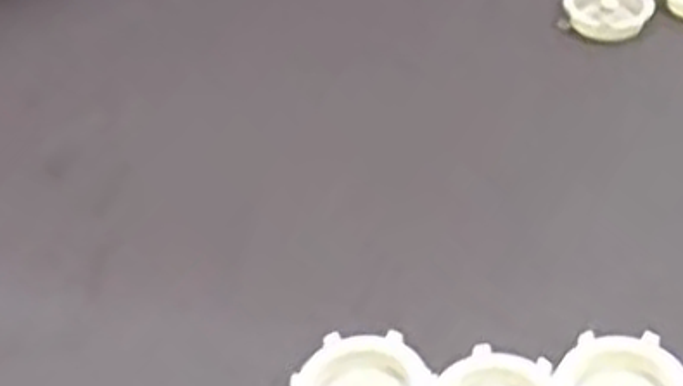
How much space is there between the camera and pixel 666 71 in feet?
2.339

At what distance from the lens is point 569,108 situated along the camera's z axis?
2.270 feet

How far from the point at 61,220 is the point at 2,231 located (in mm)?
31

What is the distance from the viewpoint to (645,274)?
22.58 inches

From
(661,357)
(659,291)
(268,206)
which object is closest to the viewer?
(661,357)

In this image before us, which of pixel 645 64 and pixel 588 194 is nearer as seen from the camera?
pixel 588 194

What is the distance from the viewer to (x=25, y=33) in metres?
0.791

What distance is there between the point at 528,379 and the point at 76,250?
25.5 cm

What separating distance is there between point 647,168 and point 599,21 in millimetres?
148

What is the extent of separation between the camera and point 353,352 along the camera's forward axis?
0.534 metres

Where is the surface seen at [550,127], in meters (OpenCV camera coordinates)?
(0.125, -0.039, 0.675)

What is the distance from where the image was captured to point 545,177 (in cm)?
64.0

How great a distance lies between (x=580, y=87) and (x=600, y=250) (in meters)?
0.151

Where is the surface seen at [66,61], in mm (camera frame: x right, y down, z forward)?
(-177, -85, 751)

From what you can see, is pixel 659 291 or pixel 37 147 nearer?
pixel 659 291

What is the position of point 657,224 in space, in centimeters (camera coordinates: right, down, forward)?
(16.9, 1.7, 60.3)

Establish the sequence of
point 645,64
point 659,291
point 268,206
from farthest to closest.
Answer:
point 645,64 → point 268,206 → point 659,291

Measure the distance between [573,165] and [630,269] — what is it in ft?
0.290

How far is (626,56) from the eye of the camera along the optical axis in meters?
0.731

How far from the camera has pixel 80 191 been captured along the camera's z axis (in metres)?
0.654

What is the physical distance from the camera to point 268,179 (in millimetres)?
642

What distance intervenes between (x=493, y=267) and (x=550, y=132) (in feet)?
0.394

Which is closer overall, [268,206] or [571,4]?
[268,206]
